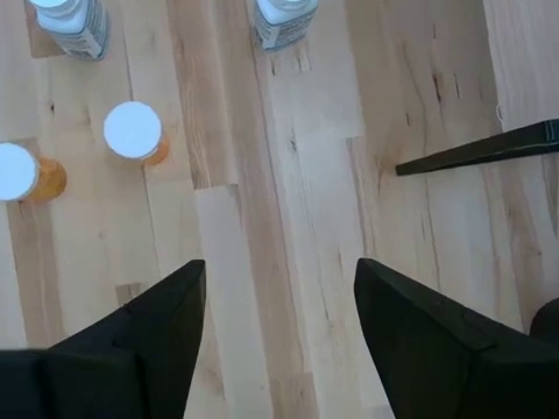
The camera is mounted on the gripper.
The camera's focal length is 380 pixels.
Operator: If we only count the gripper's forward direction, how far is the white-capped orange bottle at (21, 176) from the fingertips, in metres? Answer in a sentence.
Robot: Only counting the approach direction, the white-capped orange bottle at (21, 176) is forward of the fingertip plane by 0.187 m.
Operator: If you want to line up with the white-capped orange bottle at (21, 176), is it a left or a right move? Answer in a sentence.
Robot: In the photo, the white-capped orange bottle at (21, 176) is found to the left of the gripper.
